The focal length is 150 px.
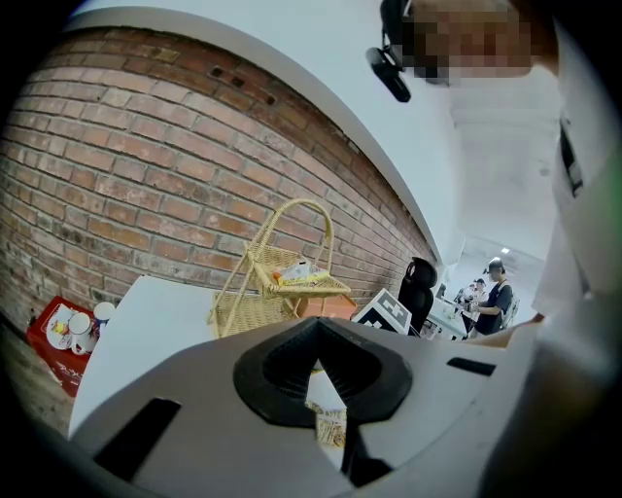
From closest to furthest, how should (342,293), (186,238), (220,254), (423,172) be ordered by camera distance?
(342,293), (186,238), (220,254), (423,172)

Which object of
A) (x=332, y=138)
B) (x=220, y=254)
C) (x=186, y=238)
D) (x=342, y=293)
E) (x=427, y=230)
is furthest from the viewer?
(x=427, y=230)

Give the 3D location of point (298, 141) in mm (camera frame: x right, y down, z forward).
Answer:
(-48, -354, 421)

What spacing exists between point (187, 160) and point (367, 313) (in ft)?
1.712

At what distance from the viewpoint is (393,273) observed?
112.7cm

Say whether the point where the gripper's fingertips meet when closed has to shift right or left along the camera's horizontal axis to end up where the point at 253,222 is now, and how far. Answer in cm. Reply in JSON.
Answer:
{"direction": "left", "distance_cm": 19.6}

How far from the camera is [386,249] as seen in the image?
36.71 inches

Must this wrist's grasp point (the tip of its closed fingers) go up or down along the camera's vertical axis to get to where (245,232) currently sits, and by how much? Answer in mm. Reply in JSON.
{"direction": "up", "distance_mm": 101}

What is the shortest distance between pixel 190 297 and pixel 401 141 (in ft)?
3.137

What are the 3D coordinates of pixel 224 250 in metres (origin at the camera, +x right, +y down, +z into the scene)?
(-0.274, 0.007, 0.408)

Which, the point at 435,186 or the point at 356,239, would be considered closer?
the point at 356,239

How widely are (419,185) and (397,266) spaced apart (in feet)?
2.278

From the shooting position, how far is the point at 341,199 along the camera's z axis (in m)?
0.593

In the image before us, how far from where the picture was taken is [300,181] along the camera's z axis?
0.474 metres

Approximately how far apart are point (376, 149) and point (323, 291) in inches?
21.78

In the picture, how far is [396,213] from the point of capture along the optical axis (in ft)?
2.848

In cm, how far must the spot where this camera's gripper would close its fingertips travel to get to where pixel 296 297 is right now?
10.4

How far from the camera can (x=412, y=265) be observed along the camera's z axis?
2.957ft

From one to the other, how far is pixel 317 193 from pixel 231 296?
0.440 meters

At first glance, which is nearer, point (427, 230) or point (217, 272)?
point (217, 272)

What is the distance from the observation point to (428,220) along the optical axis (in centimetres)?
90.2

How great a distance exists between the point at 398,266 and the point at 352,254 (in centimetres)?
68.2

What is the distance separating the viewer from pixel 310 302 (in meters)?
0.474

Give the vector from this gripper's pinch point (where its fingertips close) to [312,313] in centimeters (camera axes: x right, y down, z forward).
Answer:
(-1.2, 17.4, 37.1)

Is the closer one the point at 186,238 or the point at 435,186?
the point at 186,238

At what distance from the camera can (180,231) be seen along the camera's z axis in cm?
32.3

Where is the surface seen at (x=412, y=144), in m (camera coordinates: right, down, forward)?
(0.483, -0.507, 0.545)
